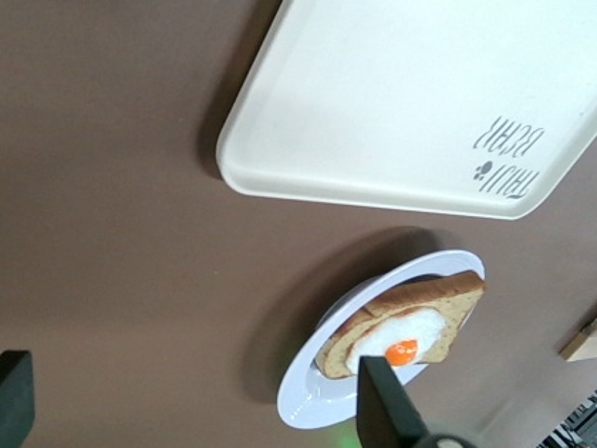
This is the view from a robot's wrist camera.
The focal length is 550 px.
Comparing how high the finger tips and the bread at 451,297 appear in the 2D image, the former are lower.
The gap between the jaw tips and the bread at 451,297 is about 0.355 m.
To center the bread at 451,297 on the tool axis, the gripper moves 0.194 m right and 0.064 m down.
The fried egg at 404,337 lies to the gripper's right.
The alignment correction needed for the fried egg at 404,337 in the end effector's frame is 0.156 m right and 0.098 m down.
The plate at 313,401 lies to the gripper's right.
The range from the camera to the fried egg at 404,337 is 0.461 m.
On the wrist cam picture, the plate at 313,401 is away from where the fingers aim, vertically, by 0.168 m down.
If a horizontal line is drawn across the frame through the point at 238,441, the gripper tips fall above it.
